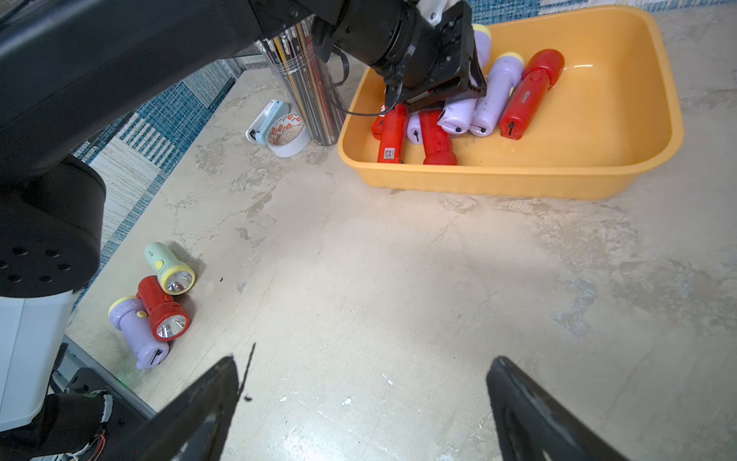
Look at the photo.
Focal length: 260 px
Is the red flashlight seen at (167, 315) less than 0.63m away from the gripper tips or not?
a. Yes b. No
a
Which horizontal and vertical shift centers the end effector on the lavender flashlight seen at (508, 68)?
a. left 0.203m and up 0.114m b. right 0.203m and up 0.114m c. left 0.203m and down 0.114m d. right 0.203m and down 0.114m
b
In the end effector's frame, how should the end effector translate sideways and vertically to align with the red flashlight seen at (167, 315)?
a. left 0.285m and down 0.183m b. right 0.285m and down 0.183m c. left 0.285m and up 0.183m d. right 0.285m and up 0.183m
a
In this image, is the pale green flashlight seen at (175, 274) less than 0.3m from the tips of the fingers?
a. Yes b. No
b
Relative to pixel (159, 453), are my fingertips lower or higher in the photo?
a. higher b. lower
a
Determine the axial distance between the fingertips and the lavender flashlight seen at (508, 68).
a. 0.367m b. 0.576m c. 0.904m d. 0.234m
a
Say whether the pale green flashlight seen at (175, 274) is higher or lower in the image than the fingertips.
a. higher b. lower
a
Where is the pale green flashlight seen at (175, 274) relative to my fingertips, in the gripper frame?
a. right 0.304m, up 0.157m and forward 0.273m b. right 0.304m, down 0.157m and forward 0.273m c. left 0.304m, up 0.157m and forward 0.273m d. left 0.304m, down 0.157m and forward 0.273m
d
